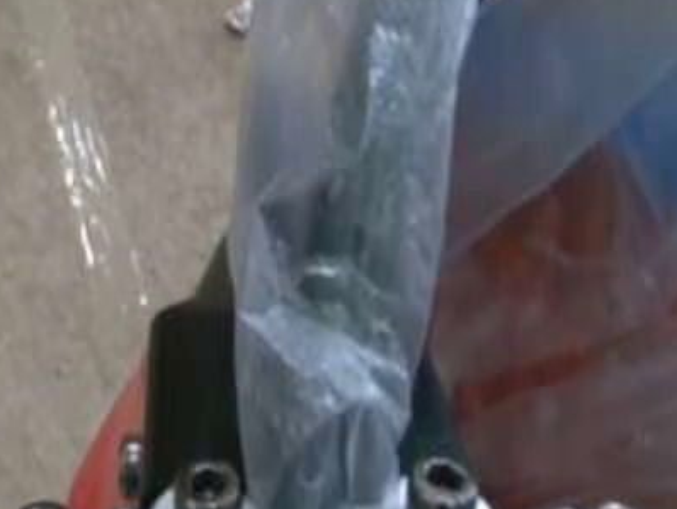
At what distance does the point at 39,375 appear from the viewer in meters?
0.520

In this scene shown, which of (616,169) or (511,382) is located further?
(511,382)

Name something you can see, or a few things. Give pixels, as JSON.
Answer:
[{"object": "plastic liner", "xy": [400, 106]}]

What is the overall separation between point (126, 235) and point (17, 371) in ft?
0.400

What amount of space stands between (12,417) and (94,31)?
0.279 m

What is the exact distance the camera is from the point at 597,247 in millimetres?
206

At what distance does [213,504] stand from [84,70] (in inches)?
23.70

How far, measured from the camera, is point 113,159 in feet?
2.051

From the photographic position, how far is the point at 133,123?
650 millimetres

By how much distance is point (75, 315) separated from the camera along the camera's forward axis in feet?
1.812

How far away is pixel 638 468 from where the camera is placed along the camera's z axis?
0.218 m

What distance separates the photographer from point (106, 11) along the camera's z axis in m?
0.690

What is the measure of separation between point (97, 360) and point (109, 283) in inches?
1.91

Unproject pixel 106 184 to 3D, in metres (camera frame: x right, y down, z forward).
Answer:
(-0.175, -0.040, 0.613)

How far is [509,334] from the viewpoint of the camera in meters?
0.218

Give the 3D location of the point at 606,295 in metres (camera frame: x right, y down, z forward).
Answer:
(0.062, 0.008, 0.210)
